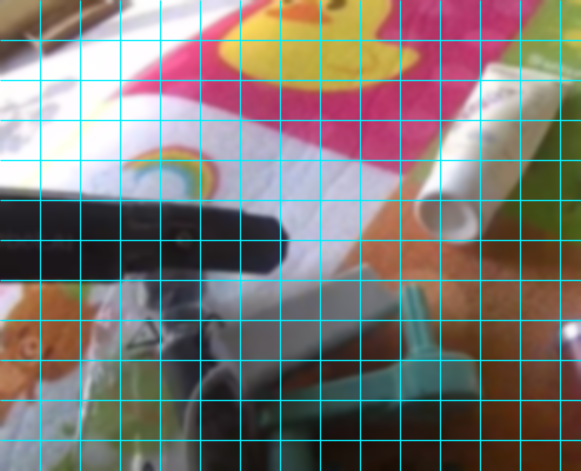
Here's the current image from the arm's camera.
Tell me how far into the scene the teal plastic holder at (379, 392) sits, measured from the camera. about 15.8 centimeters
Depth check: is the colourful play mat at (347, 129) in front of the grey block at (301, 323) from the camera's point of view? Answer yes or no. no
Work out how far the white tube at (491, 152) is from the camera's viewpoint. about 21.1 centimeters
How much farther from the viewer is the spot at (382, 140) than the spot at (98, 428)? about 6.9 centimeters
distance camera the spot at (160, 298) about 19.5 centimeters
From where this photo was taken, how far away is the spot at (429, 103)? about 27.3 centimeters
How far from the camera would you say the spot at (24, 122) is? about 139.6 centimeters
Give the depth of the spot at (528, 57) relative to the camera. about 29.0 centimeters
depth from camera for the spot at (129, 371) about 20.2 centimeters
